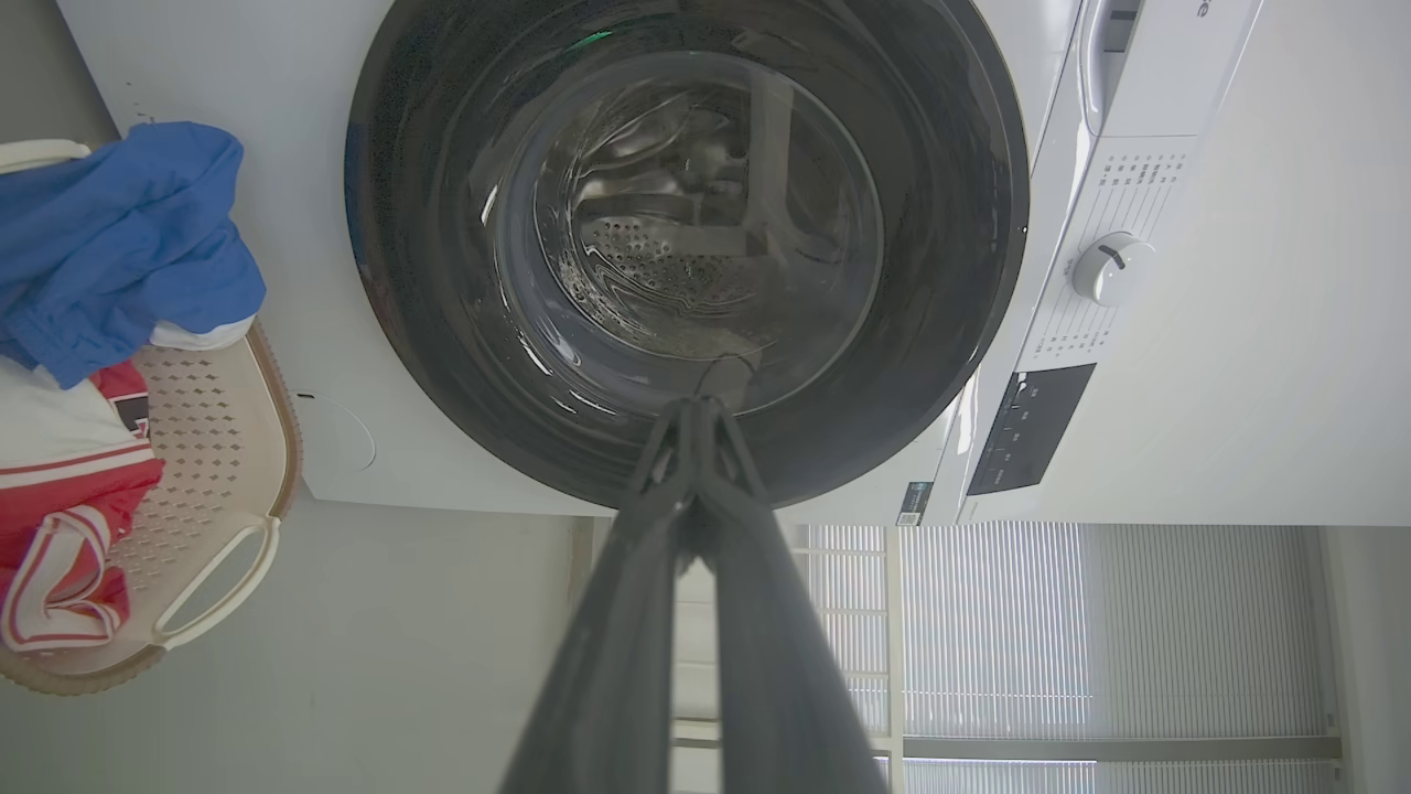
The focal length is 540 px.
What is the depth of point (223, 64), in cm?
37.5
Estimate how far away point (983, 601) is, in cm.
172.0
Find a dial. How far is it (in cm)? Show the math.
Location: (1111, 268)
Endpoints: (1092, 301), (1128, 233)
Size in pixels = sqrt((1128 - 1092)^2 + (301 - 233)^2) = 77 px
Actual size: about 6.0 cm
Distance from the camera = focal length * actual size / size in pixels = 540 * 6.0 / 77 = 42.1 cm
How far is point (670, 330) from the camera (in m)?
0.524
